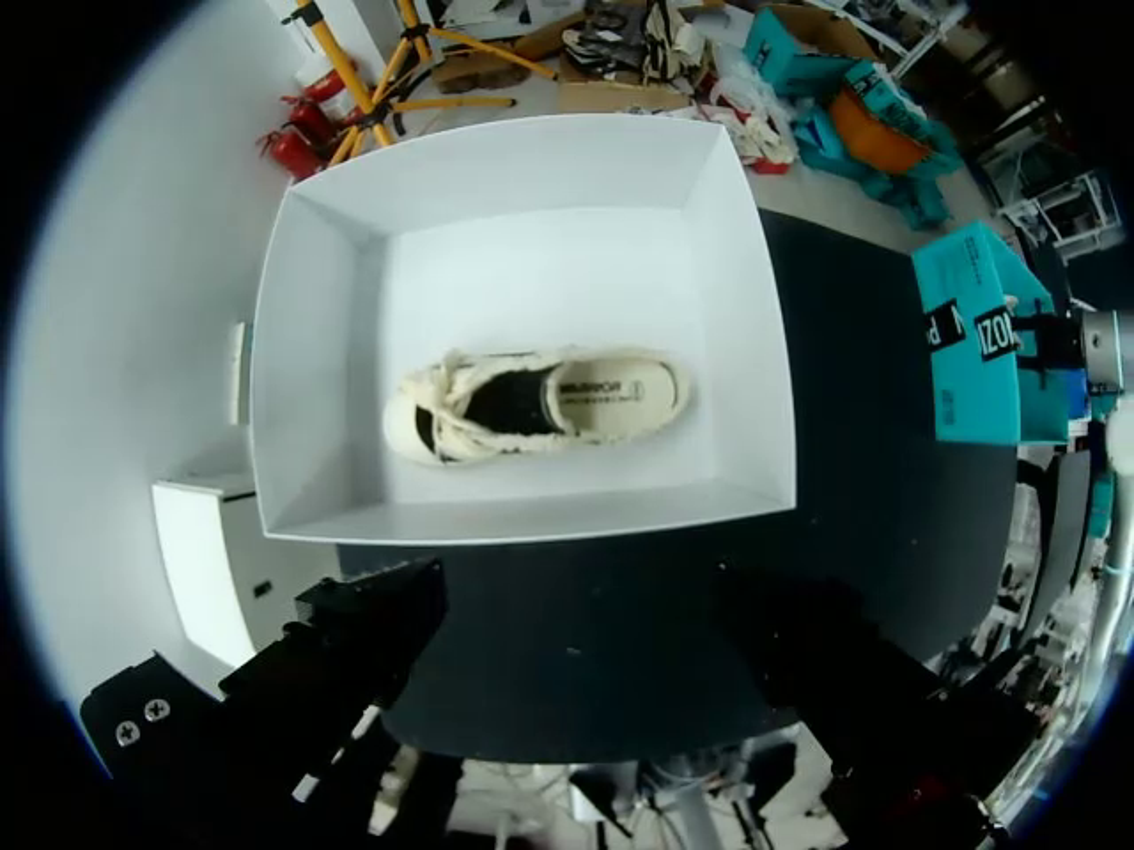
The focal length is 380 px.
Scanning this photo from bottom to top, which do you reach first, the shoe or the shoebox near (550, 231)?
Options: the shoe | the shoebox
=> the shoe
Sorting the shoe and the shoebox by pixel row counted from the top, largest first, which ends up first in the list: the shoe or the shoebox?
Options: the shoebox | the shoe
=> the shoe
